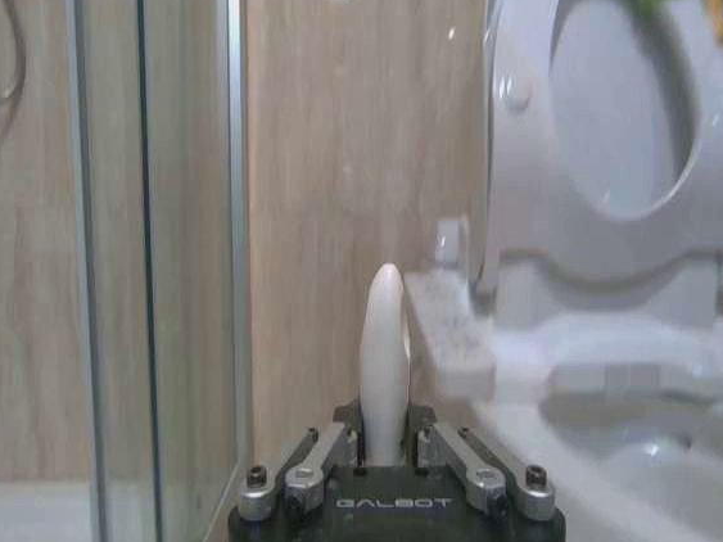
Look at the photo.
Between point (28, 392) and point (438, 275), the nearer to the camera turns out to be point (438, 275).
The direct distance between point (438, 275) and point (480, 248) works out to 11.0 cm.
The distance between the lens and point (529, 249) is 55.8 cm.
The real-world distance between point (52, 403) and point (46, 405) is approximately 1.2 cm.
